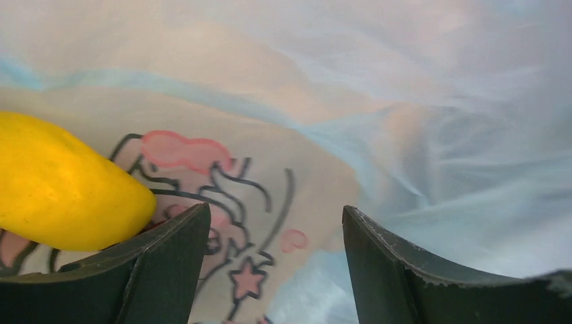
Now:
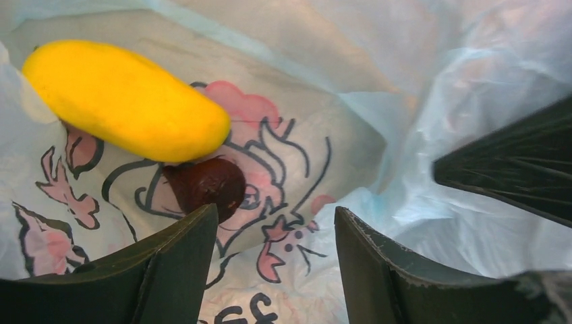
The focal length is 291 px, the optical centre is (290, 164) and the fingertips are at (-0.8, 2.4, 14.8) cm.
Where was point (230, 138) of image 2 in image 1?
[180, 187]
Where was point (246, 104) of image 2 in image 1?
[191, 149]
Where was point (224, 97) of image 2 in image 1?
[165, 146]
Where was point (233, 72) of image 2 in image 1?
[167, 119]
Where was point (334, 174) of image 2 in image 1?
[302, 205]
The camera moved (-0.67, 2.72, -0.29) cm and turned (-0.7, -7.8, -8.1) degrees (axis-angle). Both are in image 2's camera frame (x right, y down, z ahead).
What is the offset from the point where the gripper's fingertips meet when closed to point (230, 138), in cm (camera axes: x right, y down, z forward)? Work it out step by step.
In image 1: (180, 187)
Lens distortion: small
With the camera's turn undone = (180, 187) rotated by (0.7, 7.8, 8.1) degrees = (221, 170)
Parallax in y = 170 − 138 = 32 px
Pixels from centre = 170 − 164 = 6 px
Depth = (focal length × move down − pixels from centre × move ahead) ÷ parallax = (291 × 2.72 − 6 × (-0.29)) ÷ 32 = (791.52 − (-1.74)) ÷ 32 = 793.26 ÷ 32 = 24.8 cm
Right of the camera = (x − centre x) × depth ÷ focal length = (230 − 290) × 24.8 ÷ 291 = -5.1 cm
Down from the camera = (y − centre y) × depth ÷ focal length = (138 − 164) × 24.8 ÷ 291 = -2.2 cm
Offset = (right, down, depth) − fingertips = (-5.1, -2.2, 24.8) − (-0.8, 2.4, 14.8) = (-4.3, -4.6, 10.0) cm
If I closed now, would that point be between the fingertips? no
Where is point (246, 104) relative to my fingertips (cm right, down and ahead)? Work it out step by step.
In image 1: (191, 149)
Lens distortion: small
With the camera's turn undone = (191, 149) rotated by (0.7, 7.8, 8.1) degrees = (236, 135)
Parallax in y = 135 − 104 = 31 px
Pixels from centre = 135 − 164 = -29 px
Depth = (focal length × move down − pixels from centre × move ahead) ÷ parallax = (291 × 2.72 − (-29) × (-0.29)) ÷ 31 = (791.52 − 8.41) ÷ 31 = 783.11 ÷ 31 = 25.3 cm
Right of the camera = (x − centre x) × depth ÷ focal length = (246 − 290) × 25.3 ÷ 291 = -3.8 cm
Down from the camera = (y − centre y) × depth ÷ focal length = (104 − 164) × 25.3 ÷ 291 = -5.2 cm
Offset = (right, down, depth) − fingertips = (-3.8, -5.2, 25.3) − (-0.8, 2.4, 14.8) = (-3.0, -7.6, 10.5) cm
If I closed now, would that point be between the fingertips? no
